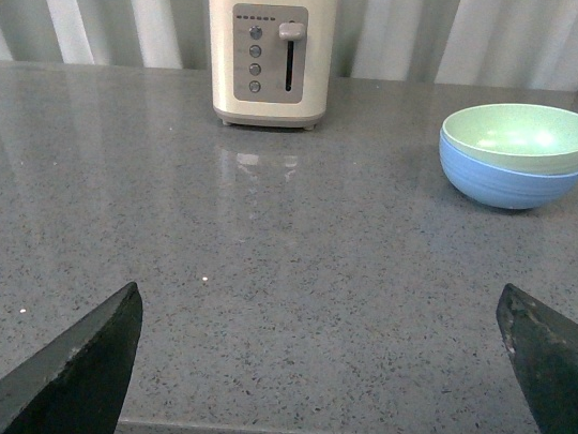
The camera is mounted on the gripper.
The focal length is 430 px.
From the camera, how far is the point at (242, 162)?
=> about 48.0 centimeters
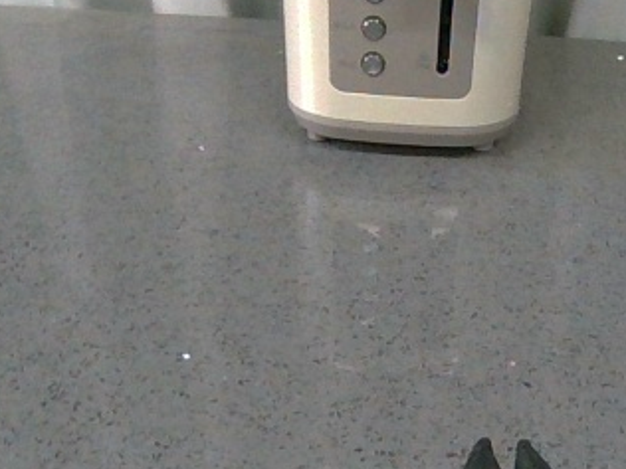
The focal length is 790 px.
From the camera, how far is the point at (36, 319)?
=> about 36.8 centimeters
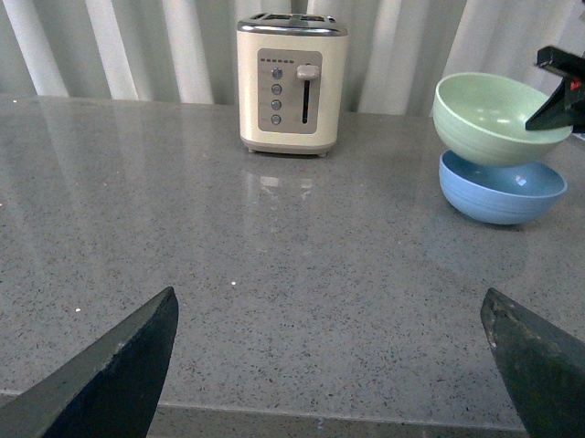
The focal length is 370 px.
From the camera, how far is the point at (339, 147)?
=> about 60.9 centimeters
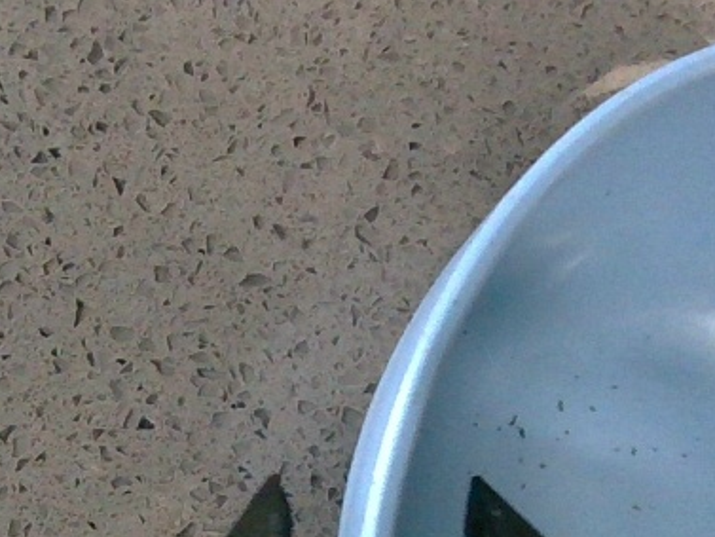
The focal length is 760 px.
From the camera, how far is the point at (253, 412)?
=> about 12.0 centimeters
